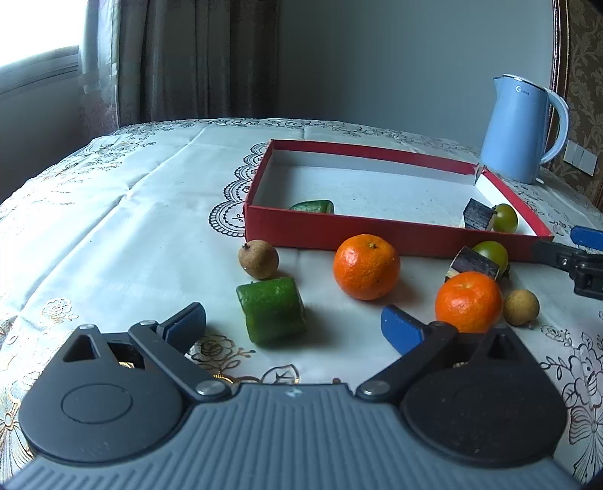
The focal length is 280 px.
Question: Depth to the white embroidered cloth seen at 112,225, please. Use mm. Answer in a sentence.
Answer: The white embroidered cloth seen at 112,225 sits about 231 mm away.

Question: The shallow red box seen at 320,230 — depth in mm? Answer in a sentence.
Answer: The depth is 205 mm.

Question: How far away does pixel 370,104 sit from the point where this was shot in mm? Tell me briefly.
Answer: 1130 mm or so.

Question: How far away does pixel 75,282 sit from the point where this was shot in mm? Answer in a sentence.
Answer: Pixel 75,282 sits about 164 mm away.

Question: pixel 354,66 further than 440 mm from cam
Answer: Yes.

